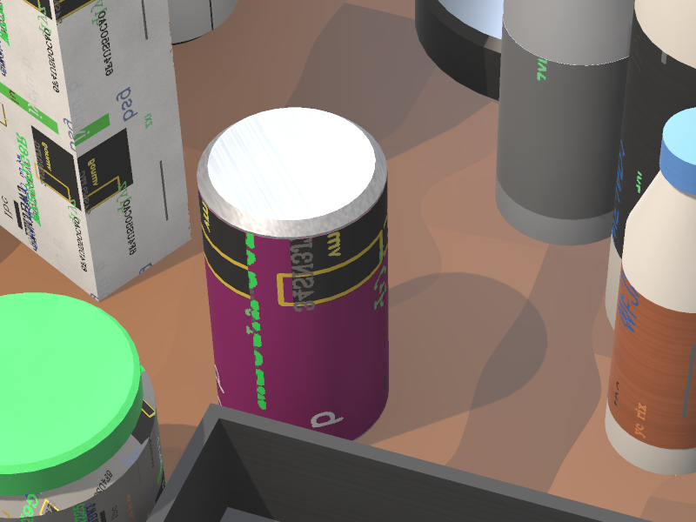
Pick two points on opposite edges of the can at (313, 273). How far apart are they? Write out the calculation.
Actual size ≈ 6.4 cm
Edges: (206, 275), (387, 273)
Size in pixels = sqrt((387 - 206)^2 + (275 - 273)^2) = 181 px
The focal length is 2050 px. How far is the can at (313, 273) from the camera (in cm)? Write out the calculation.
Depth = focal length * actual size / size in pixels = 2050 * 6.4 / 181 = 72.5 cm
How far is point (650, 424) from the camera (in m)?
0.746
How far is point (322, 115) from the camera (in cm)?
72.5
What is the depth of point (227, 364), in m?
0.752
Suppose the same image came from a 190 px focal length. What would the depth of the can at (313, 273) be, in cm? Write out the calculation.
Depth = focal length * actual size / size in pixels = 190 * 6.4 / 181 = 6.7 cm
